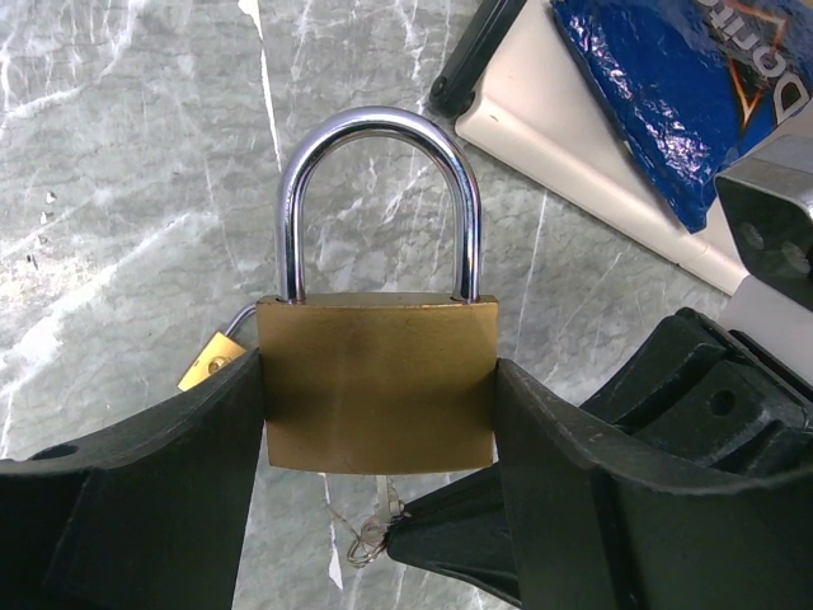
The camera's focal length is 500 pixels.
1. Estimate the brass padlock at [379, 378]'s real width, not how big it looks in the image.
0.054 m
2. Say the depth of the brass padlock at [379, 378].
0.135 m
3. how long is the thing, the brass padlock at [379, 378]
0.099 m
